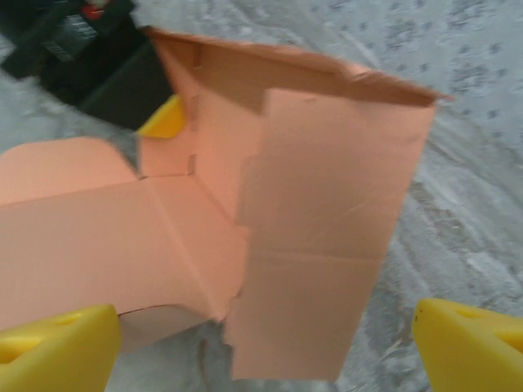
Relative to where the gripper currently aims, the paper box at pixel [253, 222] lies 0.003 metres left and 0.032 metres up.
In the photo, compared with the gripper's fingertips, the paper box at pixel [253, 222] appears higher.
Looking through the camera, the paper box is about 0.080 metres away.
